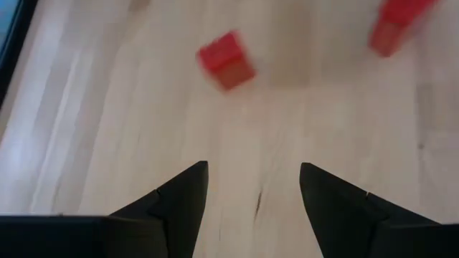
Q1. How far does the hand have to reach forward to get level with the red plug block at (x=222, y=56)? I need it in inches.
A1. 5.5 inches

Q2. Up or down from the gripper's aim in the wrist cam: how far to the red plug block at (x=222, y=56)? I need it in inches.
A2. Up 1.8 inches

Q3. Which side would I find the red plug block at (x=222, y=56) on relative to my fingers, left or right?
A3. Left

